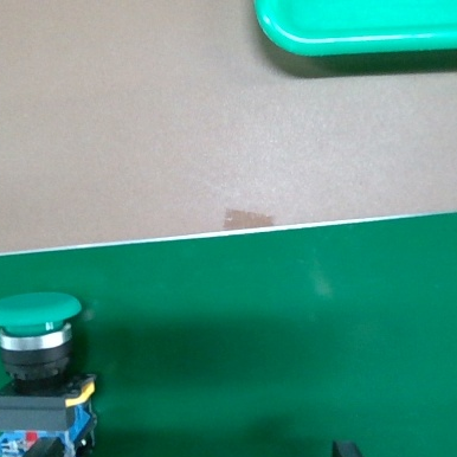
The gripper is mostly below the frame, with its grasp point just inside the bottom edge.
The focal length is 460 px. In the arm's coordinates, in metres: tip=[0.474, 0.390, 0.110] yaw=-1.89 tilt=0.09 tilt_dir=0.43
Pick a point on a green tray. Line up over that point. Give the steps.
Green tray: pixel (303, 26)
Going straight down, the gripper lands at: (213, 411)
Gap right in the picture: about 0.047 m
Gap up in the picture: about 0.200 m
Picture right, in the arm's axes = (cos(yaw), sin(yaw)) = (cos(-1.89), sin(-1.89)) = (-0.314, -0.949)
Picture up, in the arm's axes = (-sin(yaw), cos(yaw)) = (0.949, -0.314)
Move = gap right * picture right + gap up * picture up = 0.047 * (-0.314, -0.949) + 0.200 * (0.949, -0.314) = (0.175, -0.107) m
Target = tip + move = (0.474, 0.390) + (0.175, -0.107) = (0.649, 0.283) m
Length of the move = sqrt(0.175^2 + (-0.107)^2) = 0.205 m
Lined up already (within 0.02 m)? 0.205 >= 0.02, so no
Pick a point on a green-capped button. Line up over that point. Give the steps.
Green-capped button: pixel (40, 313)
Going straight down, the gripper lands at: (213, 411)
Gap right in the picture: about -0.072 m
Gap up in the picture: about 0.047 m
Picture right, in the arm's axes = (cos(yaw), sin(yaw)) = (cos(-1.89), sin(-1.89)) = (-0.314, -0.949)
Picture up, in the arm's axes = (-sin(yaw), cos(yaw)) = (0.949, -0.314)
Move = gap right * picture right + gap up * picture up = -0.072 * (-0.314, -0.949) + 0.047 * (0.949, -0.314) = (0.067, 0.054) m
Target = tip + move = (0.474, 0.390) + (0.067, 0.054) = (0.541, 0.444) m
Length of the move = sqrt(0.067^2 + 0.054^2) = 0.086 m
Lined up already (within 0.02 m)? 0.086 >= 0.02, so no
